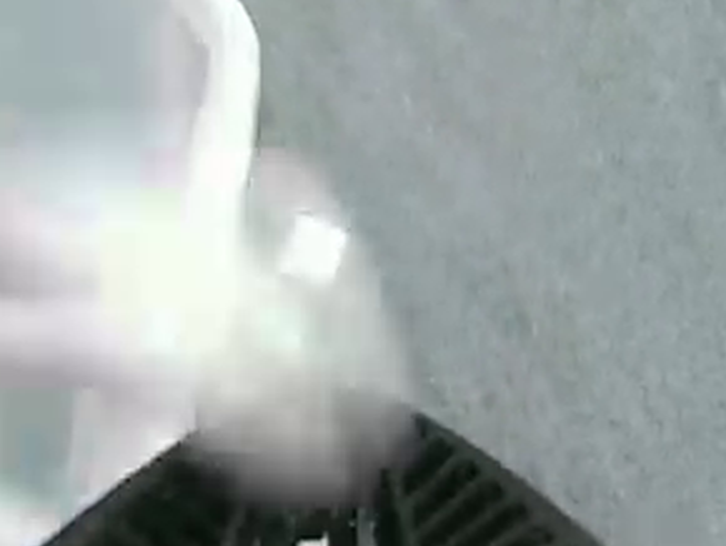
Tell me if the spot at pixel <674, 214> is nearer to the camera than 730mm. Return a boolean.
true
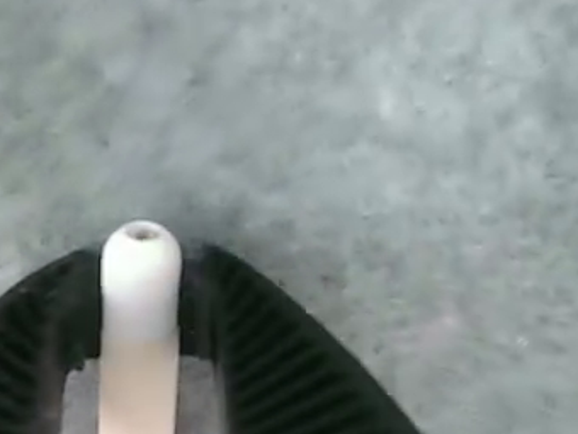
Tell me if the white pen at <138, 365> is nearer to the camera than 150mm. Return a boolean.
true
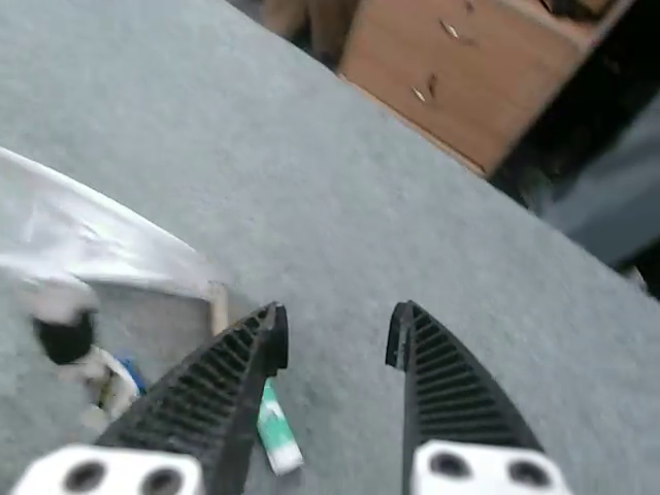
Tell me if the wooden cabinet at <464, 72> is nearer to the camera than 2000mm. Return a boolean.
true
